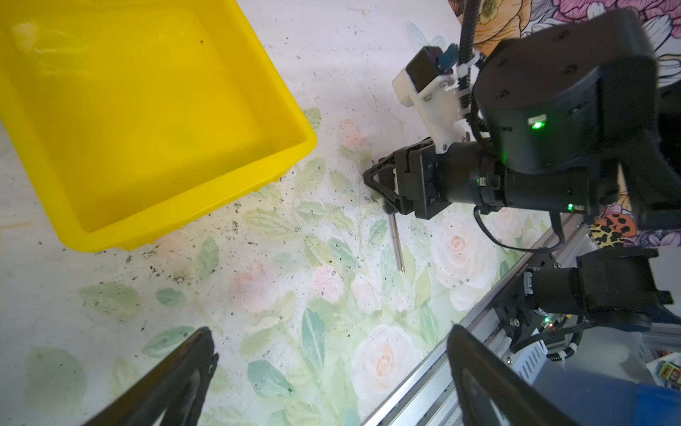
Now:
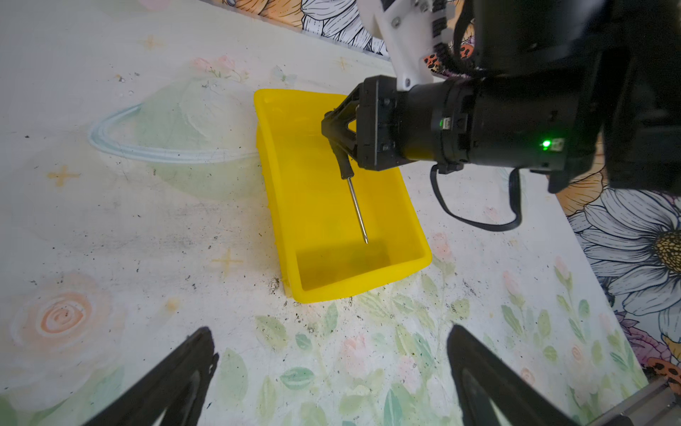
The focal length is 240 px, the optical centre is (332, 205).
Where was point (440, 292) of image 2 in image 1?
[356, 186]
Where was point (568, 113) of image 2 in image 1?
moved
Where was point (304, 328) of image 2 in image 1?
[168, 280]
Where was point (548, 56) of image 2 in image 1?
moved
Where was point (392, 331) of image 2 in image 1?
[300, 245]
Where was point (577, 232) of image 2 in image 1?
hidden
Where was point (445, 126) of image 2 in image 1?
moved
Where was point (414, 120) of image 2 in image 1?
moved
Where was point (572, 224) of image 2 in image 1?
hidden
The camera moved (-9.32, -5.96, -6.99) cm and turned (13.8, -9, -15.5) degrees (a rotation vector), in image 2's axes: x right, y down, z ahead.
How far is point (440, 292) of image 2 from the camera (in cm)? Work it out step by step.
Same point in image 1: (356, 186)
Lens distortion: small
With the camera's turn undone = (356, 186) rotated by (-13.8, 9, 15.5) degrees = (392, 257)
Disparity in x = 392 - 440 = -48 px
Pixels from centre = 392 - 332 = 60 px
Depth = (focal length · move right - pixels from centre · move ahead) / disparity = (240 · (-9.32) - 60 · (-6.99)) / (-48) = (-2236.8 - (-419.4)) / (-48) = -1817.4 / (-48) = 37.9 cm
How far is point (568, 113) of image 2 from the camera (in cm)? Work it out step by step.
Same point in image 1: it moved, so can't triangulate
Depth by eye ≈ 11.9 cm
